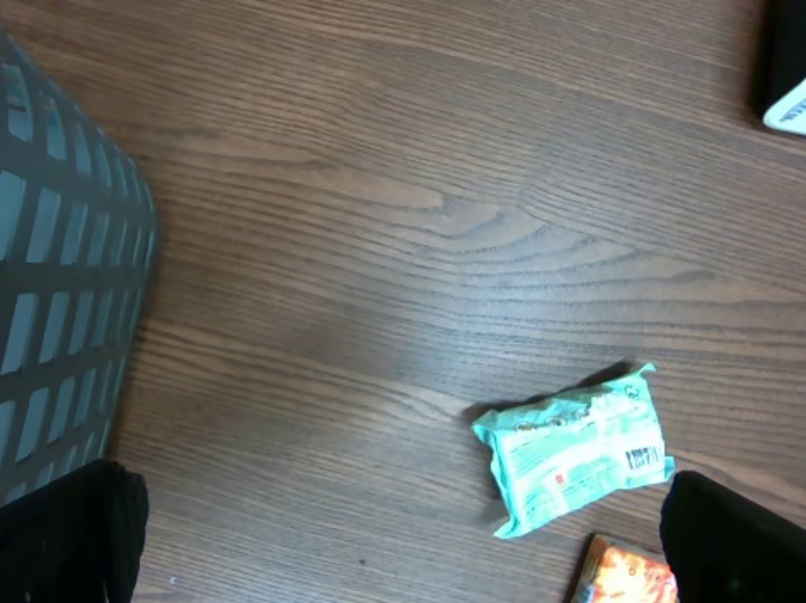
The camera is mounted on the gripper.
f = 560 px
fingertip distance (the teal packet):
10.5 inches
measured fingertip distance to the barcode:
11.7 inches
